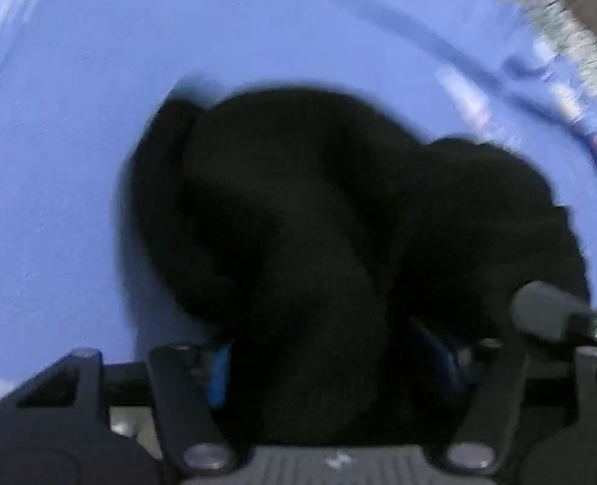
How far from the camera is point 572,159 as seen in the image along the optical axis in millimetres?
602

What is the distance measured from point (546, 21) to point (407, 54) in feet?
1.62

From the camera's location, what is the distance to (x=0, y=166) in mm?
145

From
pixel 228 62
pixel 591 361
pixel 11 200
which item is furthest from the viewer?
pixel 228 62

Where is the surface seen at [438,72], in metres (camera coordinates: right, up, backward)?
(0.146, 0.179, -0.428)

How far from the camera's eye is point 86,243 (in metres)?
0.16

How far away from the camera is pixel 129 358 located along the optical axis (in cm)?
15.3

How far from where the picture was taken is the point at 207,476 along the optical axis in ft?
0.19

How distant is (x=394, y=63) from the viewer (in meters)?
0.38

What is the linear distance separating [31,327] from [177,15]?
0.658 feet

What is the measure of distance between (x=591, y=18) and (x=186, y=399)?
1.32 meters

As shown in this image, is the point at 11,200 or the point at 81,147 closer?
the point at 11,200

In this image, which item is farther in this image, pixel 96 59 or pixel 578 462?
pixel 96 59

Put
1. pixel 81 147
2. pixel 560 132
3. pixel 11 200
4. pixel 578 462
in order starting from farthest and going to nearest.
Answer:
pixel 560 132 → pixel 81 147 → pixel 11 200 → pixel 578 462

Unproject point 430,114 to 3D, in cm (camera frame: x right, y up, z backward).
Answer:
(11.6, 11.4, -37.3)

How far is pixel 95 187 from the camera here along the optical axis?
17.0 centimetres

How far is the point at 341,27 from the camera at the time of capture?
0.36m

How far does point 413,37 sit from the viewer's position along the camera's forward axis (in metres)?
0.44

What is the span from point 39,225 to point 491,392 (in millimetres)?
158

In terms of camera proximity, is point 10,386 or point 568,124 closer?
point 10,386

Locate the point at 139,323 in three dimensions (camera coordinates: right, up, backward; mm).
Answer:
(-61, -31, -161)

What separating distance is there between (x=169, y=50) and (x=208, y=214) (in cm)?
13.1

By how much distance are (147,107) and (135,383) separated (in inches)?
6.10
